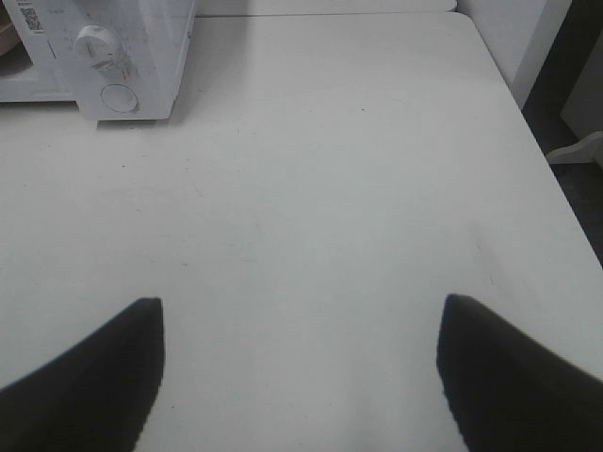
**I need the actual distance from the surface at column 572, row 111 to the surface at column 123, row 65, not the on-screen one. In centimeters, please. Format: JSON**
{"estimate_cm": 148.6}

**Please determine how far apart the surface at column 591, row 260 and the surface at column 594, row 329 are. In centimeters, please. Format: JSON**
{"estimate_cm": 6.9}

**the surface at column 27, row 204 vs the surface at column 138, row 349, which is further away
Format: JSON**
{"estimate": "surface at column 27, row 204"}

**The surface at column 27, row 204 is how far from the surface at column 145, row 371? In centimeters, please. Format: JSON**
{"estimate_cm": 42.5}

**In this picture, how far from the camera is the surface at column 572, row 111? In centimeters, please. Format: JSON**
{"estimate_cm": 151.4}

